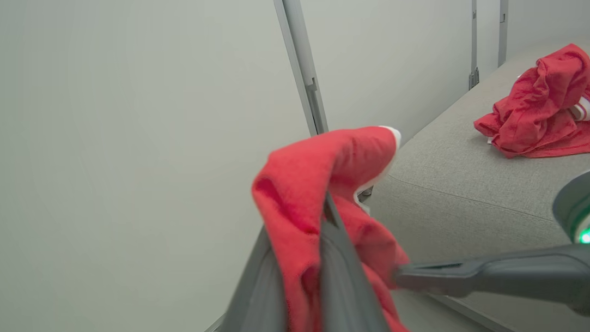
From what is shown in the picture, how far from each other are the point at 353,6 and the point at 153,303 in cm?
89.4

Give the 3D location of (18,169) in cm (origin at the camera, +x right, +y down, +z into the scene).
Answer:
(-40.5, 0.5, 39.1)

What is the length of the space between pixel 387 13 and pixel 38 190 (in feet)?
3.217

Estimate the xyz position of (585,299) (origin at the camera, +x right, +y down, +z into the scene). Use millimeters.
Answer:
(99, 46, 80)

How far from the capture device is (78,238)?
0.453 m

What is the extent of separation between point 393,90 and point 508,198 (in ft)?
2.236

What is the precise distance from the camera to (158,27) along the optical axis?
0.473 metres

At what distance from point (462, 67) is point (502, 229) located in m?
1.242

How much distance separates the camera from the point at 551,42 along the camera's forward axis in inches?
43.43

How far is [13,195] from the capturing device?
39.3 centimetres

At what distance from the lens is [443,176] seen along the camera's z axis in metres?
0.445

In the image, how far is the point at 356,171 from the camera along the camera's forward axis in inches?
4.80

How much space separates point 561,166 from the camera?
0.350 metres

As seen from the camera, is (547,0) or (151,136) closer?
(151,136)

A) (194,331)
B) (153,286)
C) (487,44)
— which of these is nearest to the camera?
(153,286)

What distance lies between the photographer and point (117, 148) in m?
0.467

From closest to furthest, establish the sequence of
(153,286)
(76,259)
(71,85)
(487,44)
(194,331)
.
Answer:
(71,85) → (76,259) → (153,286) → (194,331) → (487,44)

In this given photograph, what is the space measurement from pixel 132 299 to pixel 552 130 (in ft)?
2.609

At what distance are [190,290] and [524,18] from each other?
171.2 cm

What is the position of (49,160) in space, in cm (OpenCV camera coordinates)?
(-37.5, -0.9, 41.3)

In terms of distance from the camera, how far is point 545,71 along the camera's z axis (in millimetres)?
352

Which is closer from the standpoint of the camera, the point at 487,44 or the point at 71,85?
the point at 71,85

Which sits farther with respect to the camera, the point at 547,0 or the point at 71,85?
the point at 547,0
